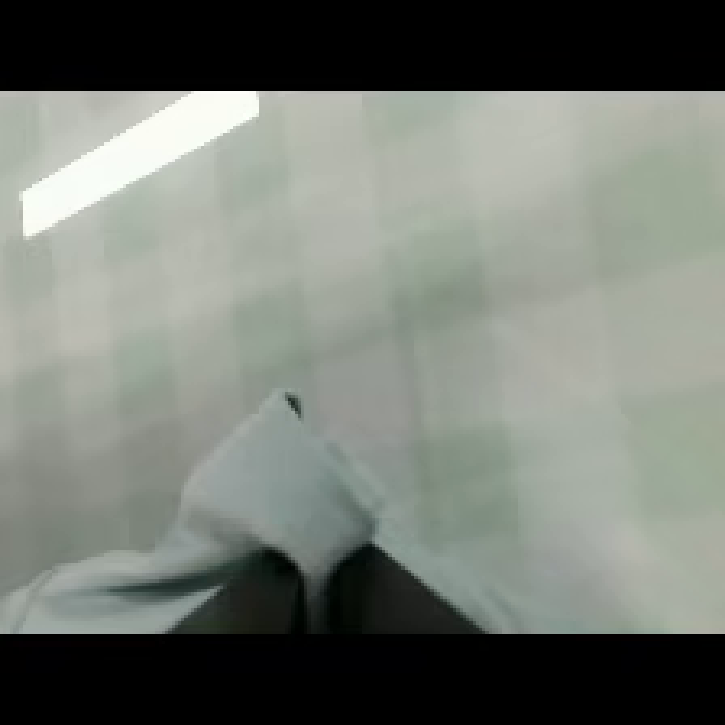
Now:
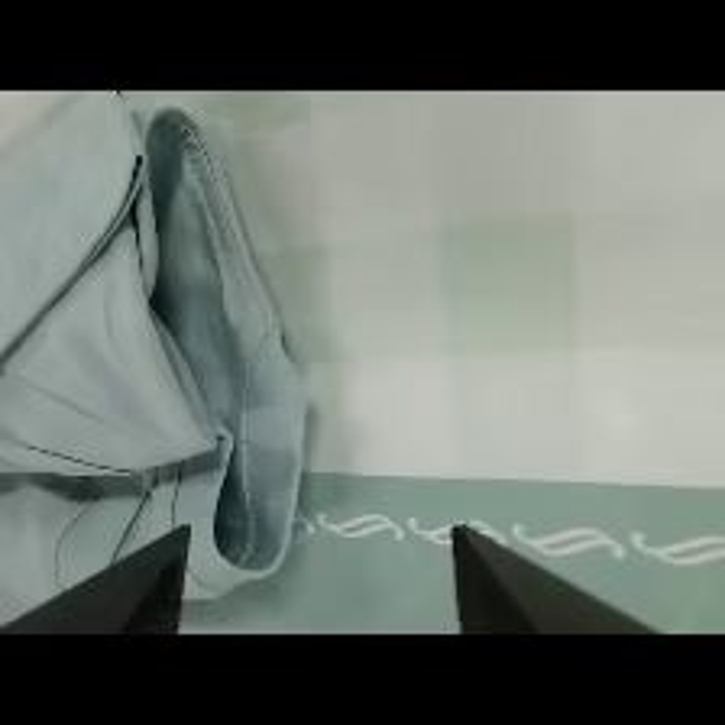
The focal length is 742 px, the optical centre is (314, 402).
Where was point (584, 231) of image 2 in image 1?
out of view
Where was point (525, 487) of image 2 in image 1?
out of view
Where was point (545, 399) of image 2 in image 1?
out of view
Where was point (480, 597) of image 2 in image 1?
on the gripper
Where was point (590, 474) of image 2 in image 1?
out of view
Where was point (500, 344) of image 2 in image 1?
out of view
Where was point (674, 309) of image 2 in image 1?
out of view
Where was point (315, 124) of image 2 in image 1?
out of view
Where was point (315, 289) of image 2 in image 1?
out of view
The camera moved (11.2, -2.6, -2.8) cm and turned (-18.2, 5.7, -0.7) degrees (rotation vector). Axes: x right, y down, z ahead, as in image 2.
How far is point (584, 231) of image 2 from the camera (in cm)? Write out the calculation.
Same point in image 1: out of view, so can't triangulate
Depth by eye ≈ 20.8 cm
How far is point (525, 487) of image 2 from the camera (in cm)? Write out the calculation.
Same point in image 1: out of view, so can't triangulate
Depth by eye ≈ 23.1 cm
